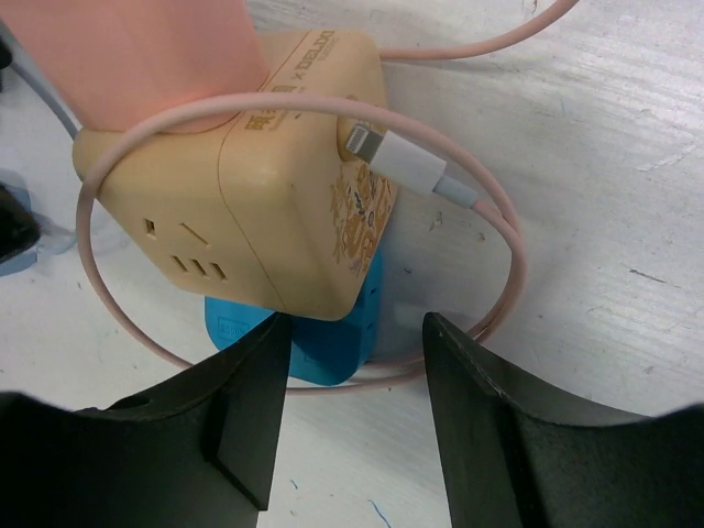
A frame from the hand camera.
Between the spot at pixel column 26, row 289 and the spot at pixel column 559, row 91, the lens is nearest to the spot at pixel column 559, row 91.
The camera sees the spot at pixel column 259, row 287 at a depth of 11 cm.
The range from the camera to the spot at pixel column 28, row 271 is 23 cm.
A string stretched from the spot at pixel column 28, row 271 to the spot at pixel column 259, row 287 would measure 20 cm.
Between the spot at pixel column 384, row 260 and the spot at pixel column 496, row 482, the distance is 9 cm.
